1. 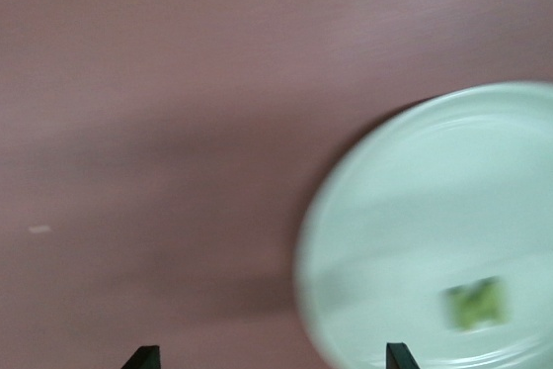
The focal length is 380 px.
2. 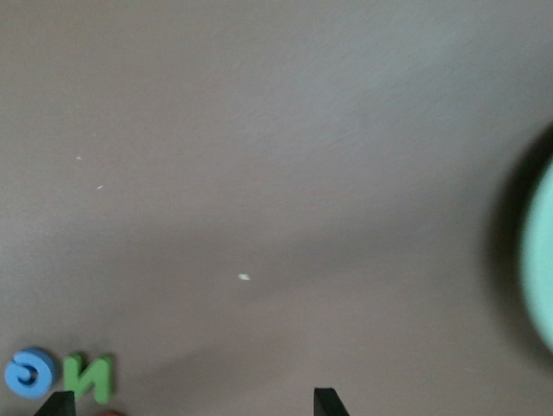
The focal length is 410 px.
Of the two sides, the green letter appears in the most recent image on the left.
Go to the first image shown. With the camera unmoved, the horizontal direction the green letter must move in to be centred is left.
